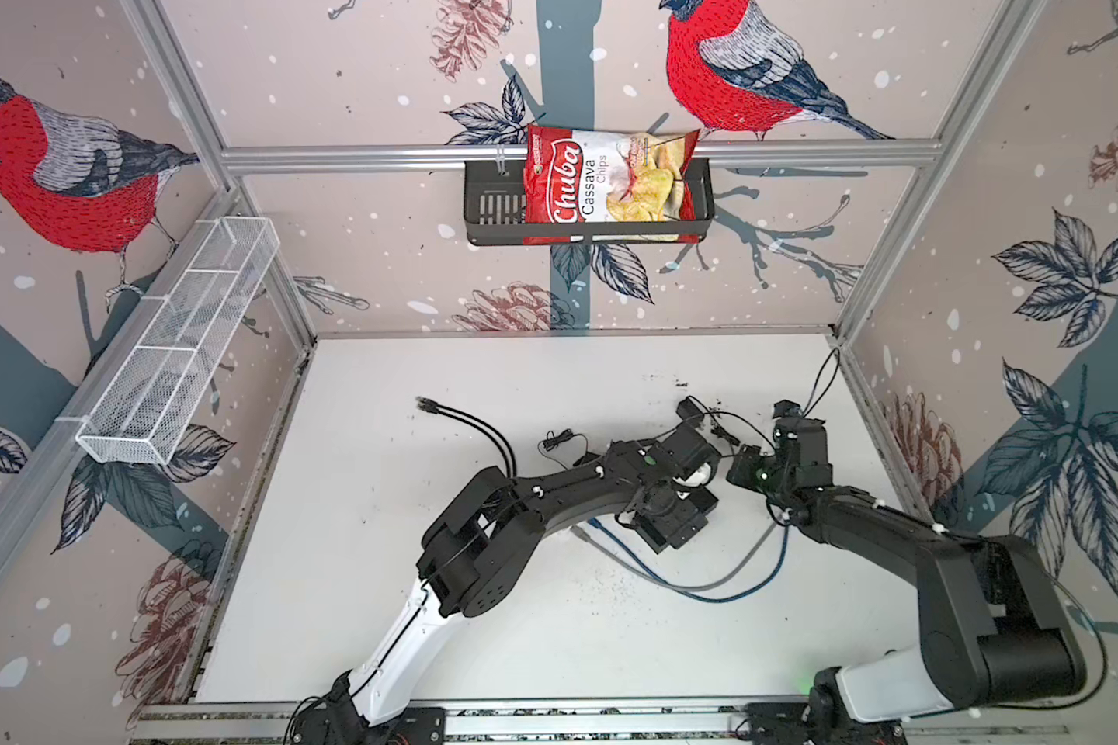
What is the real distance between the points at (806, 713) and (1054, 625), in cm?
39.3
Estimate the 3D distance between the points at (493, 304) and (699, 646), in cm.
77.8
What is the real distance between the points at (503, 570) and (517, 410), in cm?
59.8
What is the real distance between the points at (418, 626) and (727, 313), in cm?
96.2
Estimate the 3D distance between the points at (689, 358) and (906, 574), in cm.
78.6
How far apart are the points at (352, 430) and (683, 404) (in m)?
0.638
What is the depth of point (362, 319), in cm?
126.3
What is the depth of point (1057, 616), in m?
0.452
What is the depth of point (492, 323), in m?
1.277
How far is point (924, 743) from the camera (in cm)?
74.1
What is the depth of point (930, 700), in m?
0.508
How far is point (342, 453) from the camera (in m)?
1.057
